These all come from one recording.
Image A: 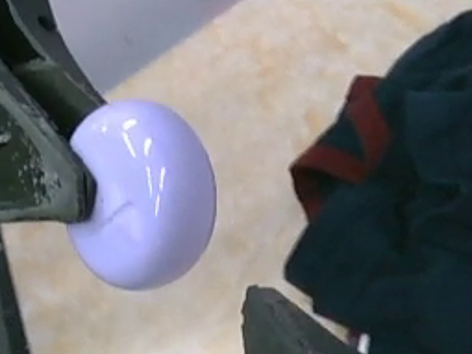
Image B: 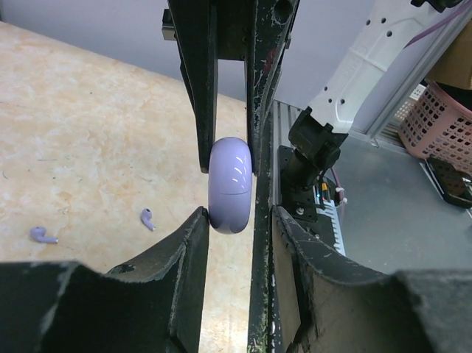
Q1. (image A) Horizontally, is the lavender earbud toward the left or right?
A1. Left

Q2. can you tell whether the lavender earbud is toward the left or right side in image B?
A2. Left

